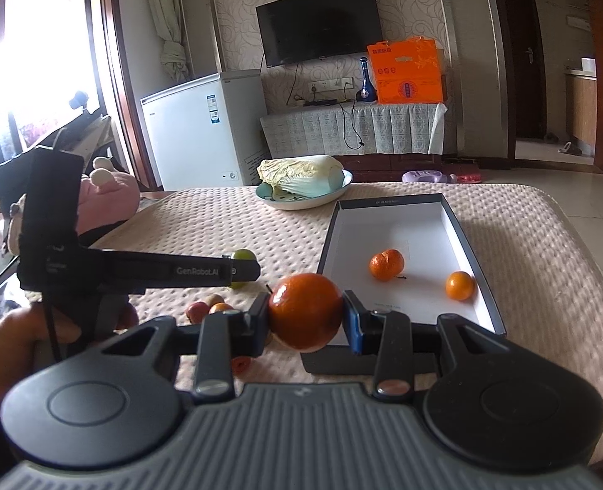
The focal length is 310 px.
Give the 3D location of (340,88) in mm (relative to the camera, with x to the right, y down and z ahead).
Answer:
(290, -1151, 2070)

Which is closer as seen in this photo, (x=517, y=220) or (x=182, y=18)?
(x=517, y=220)

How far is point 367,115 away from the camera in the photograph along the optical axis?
5.612 feet

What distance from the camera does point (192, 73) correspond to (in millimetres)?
2397

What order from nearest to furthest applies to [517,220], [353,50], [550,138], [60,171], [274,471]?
[274,471]
[60,171]
[517,220]
[353,50]
[550,138]

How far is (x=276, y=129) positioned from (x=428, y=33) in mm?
1281

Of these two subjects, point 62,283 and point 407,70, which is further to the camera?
point 407,70

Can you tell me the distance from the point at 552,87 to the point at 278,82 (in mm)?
2866

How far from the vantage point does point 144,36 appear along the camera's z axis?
6.552 feet

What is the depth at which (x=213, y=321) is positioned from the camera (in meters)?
0.089

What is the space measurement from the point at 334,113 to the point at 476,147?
1057 mm

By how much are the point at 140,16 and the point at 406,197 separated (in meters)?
2.872

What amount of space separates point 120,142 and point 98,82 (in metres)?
0.584

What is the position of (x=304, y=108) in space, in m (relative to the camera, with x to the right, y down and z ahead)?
(0.022, -0.949, 2.016)

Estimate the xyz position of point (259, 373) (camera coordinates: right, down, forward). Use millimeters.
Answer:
(-40, 122, 274)

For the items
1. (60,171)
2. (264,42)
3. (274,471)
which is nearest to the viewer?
(274,471)

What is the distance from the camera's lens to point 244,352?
0.097 metres

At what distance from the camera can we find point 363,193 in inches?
23.86

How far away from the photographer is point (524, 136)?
2452mm

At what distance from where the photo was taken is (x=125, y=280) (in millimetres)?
147

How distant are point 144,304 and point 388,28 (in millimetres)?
2203

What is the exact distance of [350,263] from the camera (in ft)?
1.326

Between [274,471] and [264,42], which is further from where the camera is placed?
[264,42]
